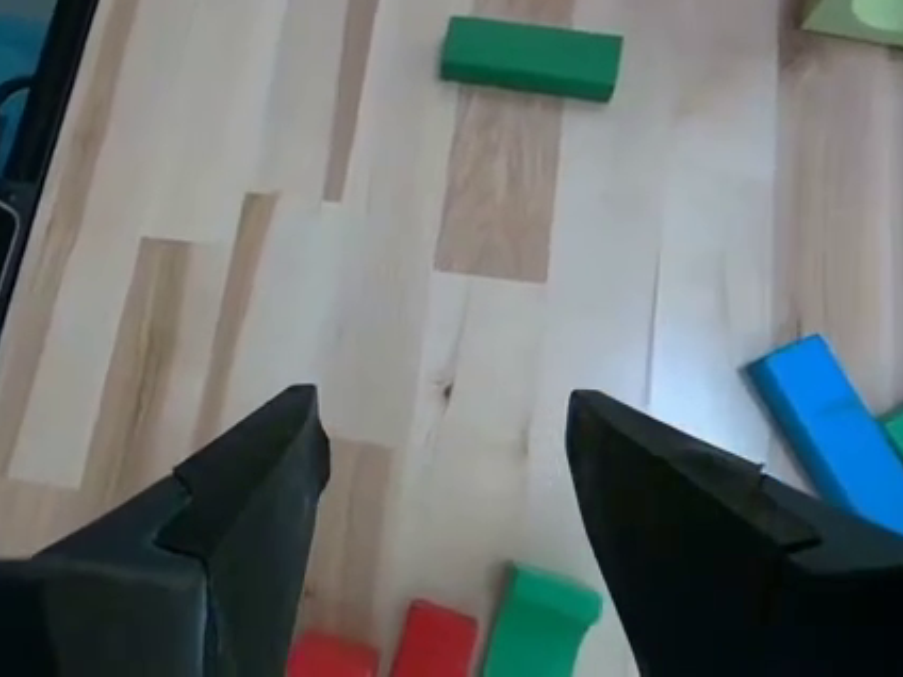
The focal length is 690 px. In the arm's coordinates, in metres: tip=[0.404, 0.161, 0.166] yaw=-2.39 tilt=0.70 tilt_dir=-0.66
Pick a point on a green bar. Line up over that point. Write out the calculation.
Green bar: at (527, 58)
Going straight down, the gripper lands at: (469, 482)
Offset right in the image: about 0.032 m
Offset up in the image: about 0.172 m
Image right, in the arm's axes = (cos(yaw), sin(yaw)) = (cos(-2.39), sin(-2.39)) = (-0.731, -0.683)
Image up, in the arm's axes = (-sin(yaw), cos(yaw)) = (0.683, -0.731)
Move = offset right * image right + offset up * image up = 0.032 * (-0.731, -0.683) + 0.172 * (0.683, -0.731) = (0.094, -0.148) m
New position = tip + move = (0.404, 0.161) + (0.094, -0.148) = (0.498, 0.013) m
Distance to move = sqrt(0.094^2 + (-0.148)^2) = 0.175 m
Lined up to begin with (within 0.02 m)? 0.175 >= 0.02, so no
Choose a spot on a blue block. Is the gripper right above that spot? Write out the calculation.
Blue block: at (833, 433)
Going straight down, the gripper lands at: (469, 482)
Offset right in the image: about 0.128 m
Offset up in the image: about 0.014 m
Image right, in the arm's axes = (cos(yaw), sin(yaw)) = (cos(-2.39), sin(-2.39)) = (-0.731, -0.683)
Image up, in the arm's axes = (-sin(yaw), cos(yaw)) = (0.683, -0.731)
Move = offset right * image right + offset up * image up = 0.128 * (-0.731, -0.683) + 0.014 * (0.683, -0.731) = (-0.084, -0.098) m
New position = tip + move = (0.404, 0.161) + (-0.084, -0.098) = (0.320, 0.063) m
Distance to move = sqrt((-0.084)^2 + (-0.098)^2) = 0.129 m
Lined up (within 0.02 m)? 0.129 >= 0.02, so no
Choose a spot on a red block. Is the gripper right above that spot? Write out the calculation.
Red block: at (437, 635)
Going straight down, the gripper lands at: (469, 482)
Offset right in the image: about -0.012 m
Offset up in the image: about -0.053 m
Image right, in the arm's axes = (cos(yaw), sin(yaw)) = (cos(-2.39), sin(-2.39)) = (-0.731, -0.683)
Image up, in the arm's axes = (-sin(yaw), cos(yaw)) = (0.683, -0.731)
Move = offset right * image right + offset up * image up = -0.012 * (-0.731, -0.683) + (-0.053) * (0.683, -0.731) = (-0.027, 0.047) m
New position = tip + move = (0.404, 0.161) + (-0.027, 0.047) = (0.377, 0.208) m
Distance to move = sqrt((-0.027)^2 + 0.047^2) = 0.054 m
Lined up (within 0.02 m)? 0.054 >= 0.02, so no
